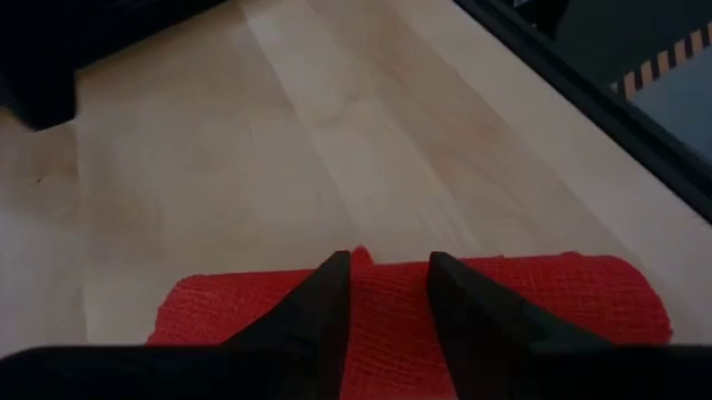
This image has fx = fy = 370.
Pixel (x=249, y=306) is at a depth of 0.103 metres.
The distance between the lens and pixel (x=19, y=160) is 0.213 metres.
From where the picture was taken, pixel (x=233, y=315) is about 0.102 metres away.
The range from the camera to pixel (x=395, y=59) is 0.194 metres.
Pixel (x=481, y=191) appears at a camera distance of 0.148 metres.
